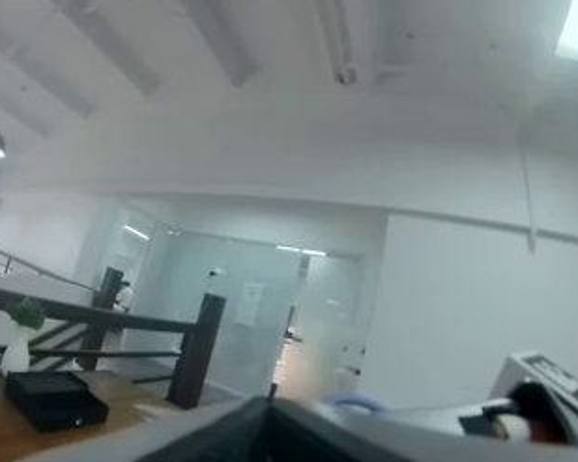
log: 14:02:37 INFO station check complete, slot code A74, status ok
### How far into the scene is point column 431, row 376, counting from the camera? Roughly is fine.
~1.6 m

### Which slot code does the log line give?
The slot code is A74.

### State how much farther from the camera point column 17, row 137 is than point column 335, row 64. Roughly is fine.
~1.6 m

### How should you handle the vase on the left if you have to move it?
Grip it gently and keep it upright.

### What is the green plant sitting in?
The green plant is in a white vase.

### Which is closer: point column 135, row 94, the black railing located at column 193, row 348?
the black railing located at column 193, row 348

### Not the pixel distance, the real one: how far is point column 345, row 380 from the black railing located at column 193, row 348? Roughly is fine.
~1.8 m

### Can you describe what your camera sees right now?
I see a bright indoor space with white walls, a white beamed ceiling and a glass-walled area in the background. A dark railing stands on the left, behind a wooden surface with a few items on it. Some blurry objects, including a white one on the right, fill the bottom of the view.

